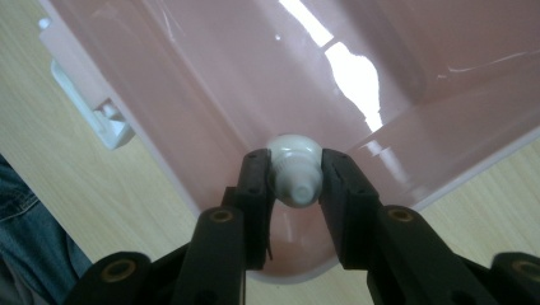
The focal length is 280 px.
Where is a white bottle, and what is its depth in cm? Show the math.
Location: (293, 172)
Endpoints: (273, 172), (321, 170)
Apparent size = √((321 - 273)² + (172 - 170)²) = 48 px
True size ≈ 1.7 cm
Depth = focal length × true size / apparent size = 280 × 1.7 / 48 = 9.9 cm
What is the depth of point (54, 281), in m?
0.308
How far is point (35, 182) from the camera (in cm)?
23.9
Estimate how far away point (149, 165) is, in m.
0.231
